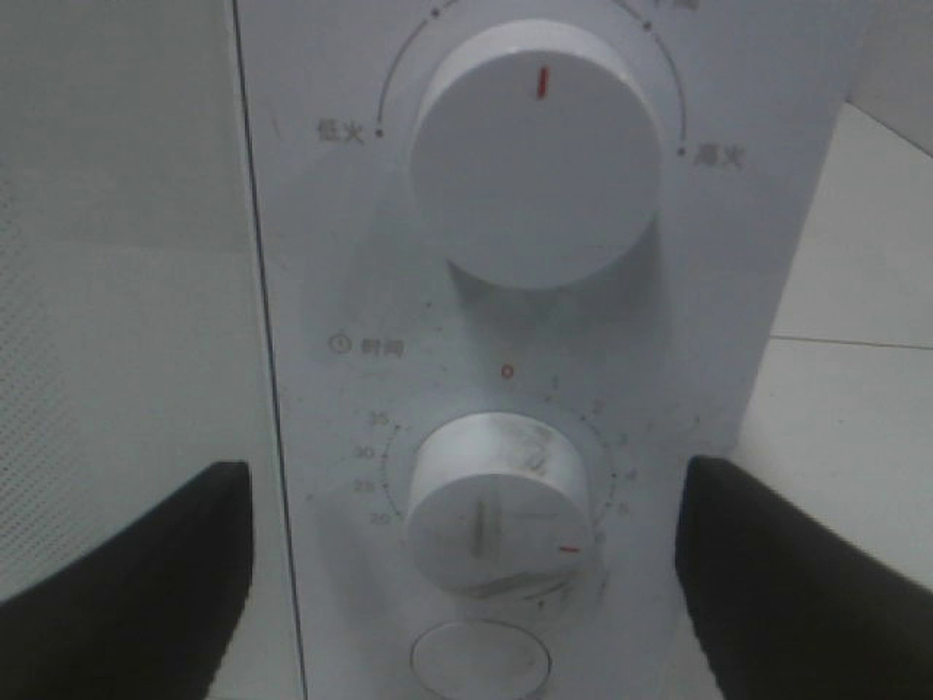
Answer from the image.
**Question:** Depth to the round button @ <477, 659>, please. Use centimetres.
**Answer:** 19

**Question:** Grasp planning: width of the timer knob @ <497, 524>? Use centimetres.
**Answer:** 3

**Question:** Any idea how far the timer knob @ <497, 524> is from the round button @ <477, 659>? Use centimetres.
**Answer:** 7

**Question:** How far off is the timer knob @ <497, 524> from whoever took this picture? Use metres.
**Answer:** 0.14

